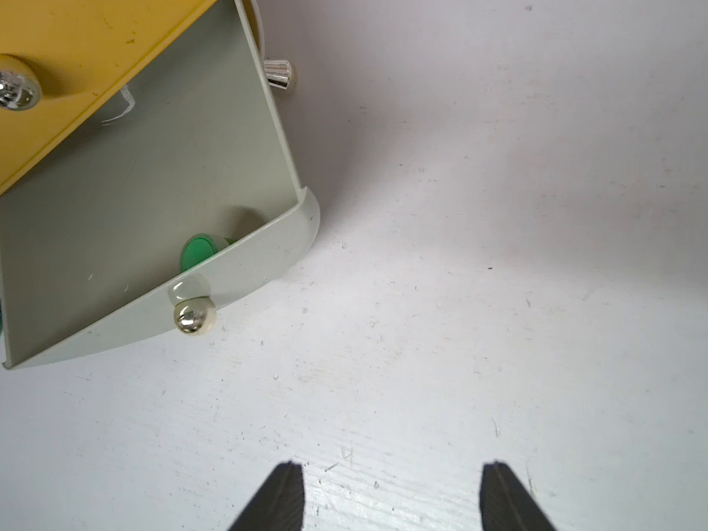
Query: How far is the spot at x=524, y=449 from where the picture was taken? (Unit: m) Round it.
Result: The spot at x=524, y=449 sits about 0.21 meters away.
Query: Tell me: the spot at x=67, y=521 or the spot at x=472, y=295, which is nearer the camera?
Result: That's the spot at x=472, y=295.
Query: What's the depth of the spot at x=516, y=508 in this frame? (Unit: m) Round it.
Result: It's roughly 0.07 meters from the lens.
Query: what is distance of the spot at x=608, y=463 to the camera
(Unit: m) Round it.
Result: Depth: 0.19 meters.
